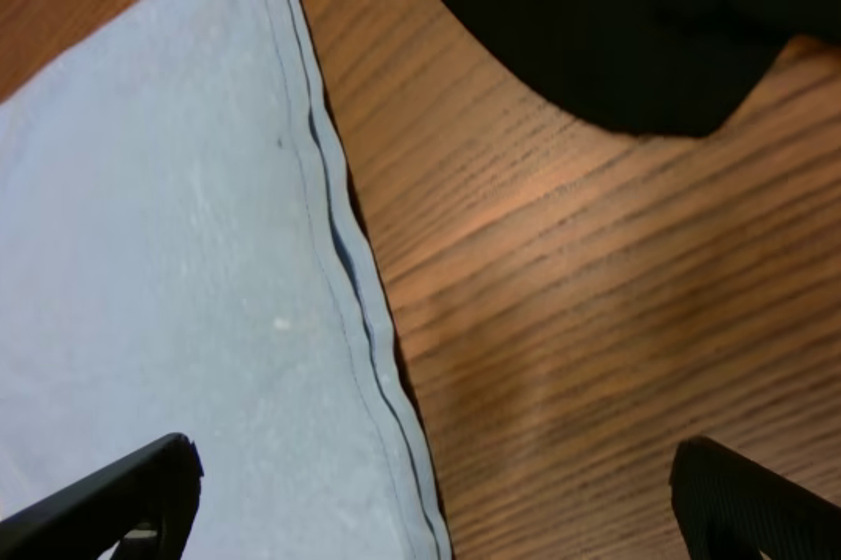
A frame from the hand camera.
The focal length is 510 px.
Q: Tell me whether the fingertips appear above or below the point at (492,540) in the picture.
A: Above.
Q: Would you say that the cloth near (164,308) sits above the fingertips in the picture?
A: Yes.
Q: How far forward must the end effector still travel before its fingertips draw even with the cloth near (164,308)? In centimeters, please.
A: 12.0 centimeters.
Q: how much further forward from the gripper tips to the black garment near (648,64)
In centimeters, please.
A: 8.2 centimeters.
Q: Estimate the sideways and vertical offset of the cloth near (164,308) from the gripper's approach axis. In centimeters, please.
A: 11.8 centimeters to the left, 3.2 centimeters down.
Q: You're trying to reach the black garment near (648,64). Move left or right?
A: Right.
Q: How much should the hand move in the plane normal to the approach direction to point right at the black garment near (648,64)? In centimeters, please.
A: 6.0 centimeters to the right, 6.7 centimeters up.
